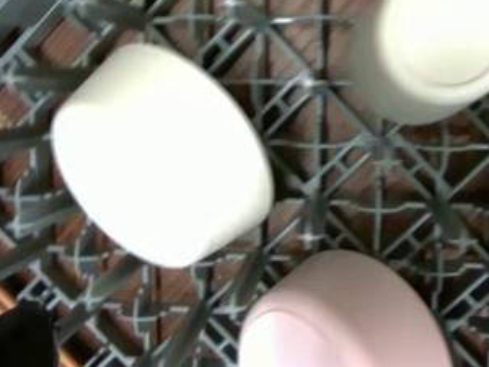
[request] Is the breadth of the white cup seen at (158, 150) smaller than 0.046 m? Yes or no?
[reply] no
